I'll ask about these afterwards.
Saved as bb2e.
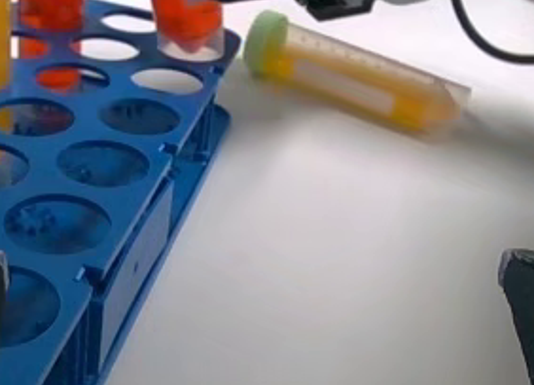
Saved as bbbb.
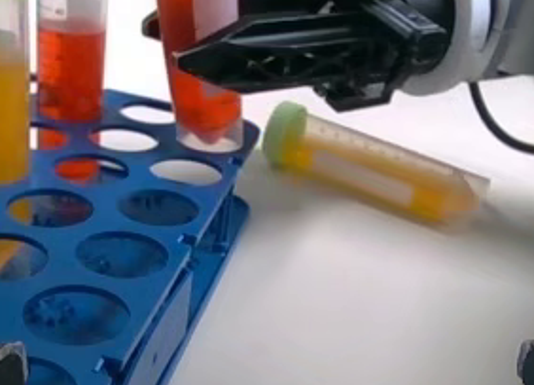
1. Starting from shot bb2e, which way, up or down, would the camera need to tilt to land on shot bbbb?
up
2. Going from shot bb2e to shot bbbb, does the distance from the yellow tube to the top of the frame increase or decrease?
increase
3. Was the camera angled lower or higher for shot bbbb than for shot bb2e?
higher
